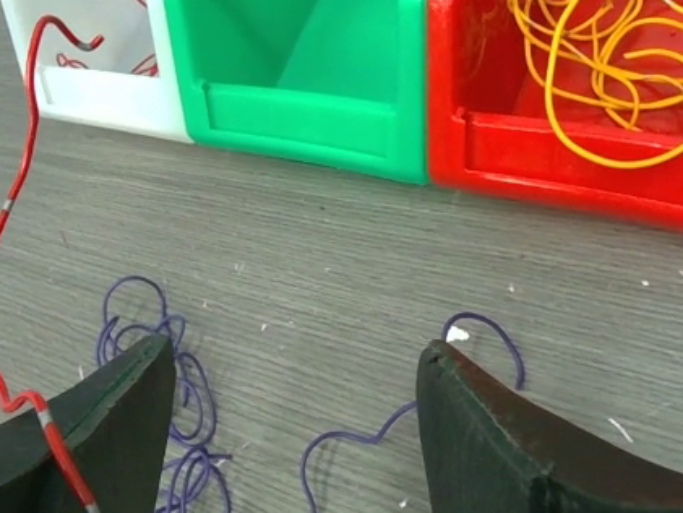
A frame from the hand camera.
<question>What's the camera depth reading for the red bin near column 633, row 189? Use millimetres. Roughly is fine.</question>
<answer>221</answer>
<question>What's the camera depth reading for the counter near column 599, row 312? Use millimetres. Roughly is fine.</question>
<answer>247</answer>
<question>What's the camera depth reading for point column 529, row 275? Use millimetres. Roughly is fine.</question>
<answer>262</answer>
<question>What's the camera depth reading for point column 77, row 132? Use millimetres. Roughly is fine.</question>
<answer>407</answer>
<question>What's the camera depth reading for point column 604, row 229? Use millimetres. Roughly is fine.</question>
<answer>258</answer>
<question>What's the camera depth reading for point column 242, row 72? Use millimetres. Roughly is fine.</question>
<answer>326</answer>
